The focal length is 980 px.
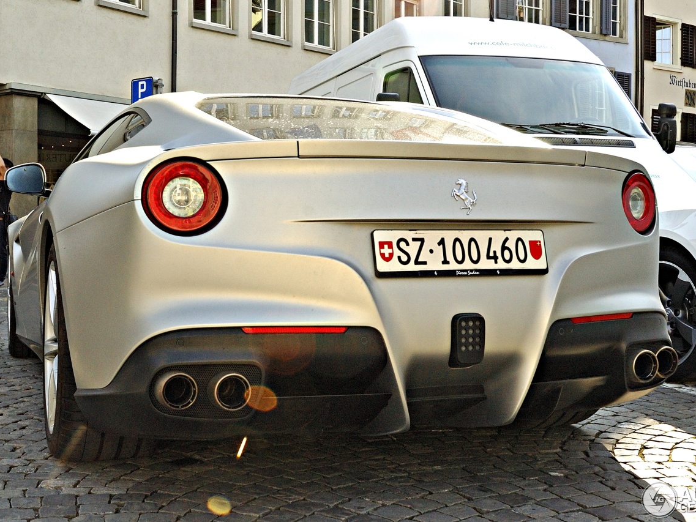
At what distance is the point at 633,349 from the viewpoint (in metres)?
3.26

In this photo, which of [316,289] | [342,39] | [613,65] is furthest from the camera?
[613,65]

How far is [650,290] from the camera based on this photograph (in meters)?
3.42

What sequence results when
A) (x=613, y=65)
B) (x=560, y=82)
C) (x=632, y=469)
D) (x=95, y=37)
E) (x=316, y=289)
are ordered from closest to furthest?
(x=316, y=289), (x=632, y=469), (x=560, y=82), (x=95, y=37), (x=613, y=65)

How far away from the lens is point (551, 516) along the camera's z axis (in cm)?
307

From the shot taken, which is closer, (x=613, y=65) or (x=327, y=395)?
(x=327, y=395)

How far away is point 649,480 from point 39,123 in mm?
17133

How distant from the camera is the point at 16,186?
4.75 m

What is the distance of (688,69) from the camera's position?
35190 mm

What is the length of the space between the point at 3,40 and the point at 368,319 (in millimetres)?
16888

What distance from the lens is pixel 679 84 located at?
34.7 metres

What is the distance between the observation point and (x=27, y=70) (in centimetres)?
1838

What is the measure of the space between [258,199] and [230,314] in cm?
36

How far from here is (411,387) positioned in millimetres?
3021

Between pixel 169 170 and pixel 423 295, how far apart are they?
85 centimetres

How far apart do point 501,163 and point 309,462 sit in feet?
4.47

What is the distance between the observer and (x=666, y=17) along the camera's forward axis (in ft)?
113

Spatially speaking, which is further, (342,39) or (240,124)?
(342,39)

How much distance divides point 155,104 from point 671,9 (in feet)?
112

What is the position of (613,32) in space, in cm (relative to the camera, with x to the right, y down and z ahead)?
(885, -762, 3291)

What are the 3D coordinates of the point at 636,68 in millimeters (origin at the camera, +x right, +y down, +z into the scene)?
(9686, -6478, 33139)

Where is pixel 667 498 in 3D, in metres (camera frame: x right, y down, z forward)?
(1.07, 0.79, 3.29)

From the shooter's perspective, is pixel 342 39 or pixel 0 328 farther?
pixel 342 39
